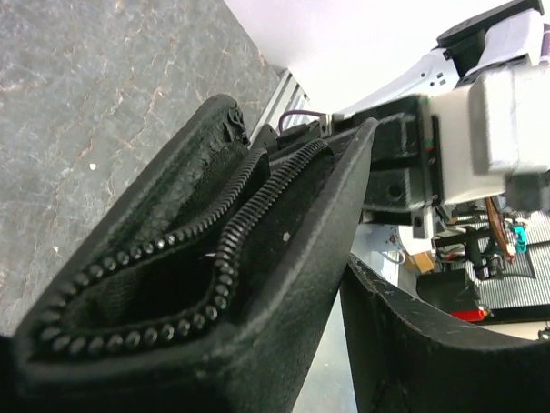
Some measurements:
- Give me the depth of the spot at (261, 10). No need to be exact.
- 70 centimeters
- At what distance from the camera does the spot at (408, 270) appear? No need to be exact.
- 353 centimeters
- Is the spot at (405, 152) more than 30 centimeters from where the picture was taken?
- no
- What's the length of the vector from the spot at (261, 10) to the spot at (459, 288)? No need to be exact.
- 341 centimeters
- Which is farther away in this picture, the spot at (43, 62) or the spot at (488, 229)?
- the spot at (488, 229)
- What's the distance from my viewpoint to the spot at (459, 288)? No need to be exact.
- 335 centimeters
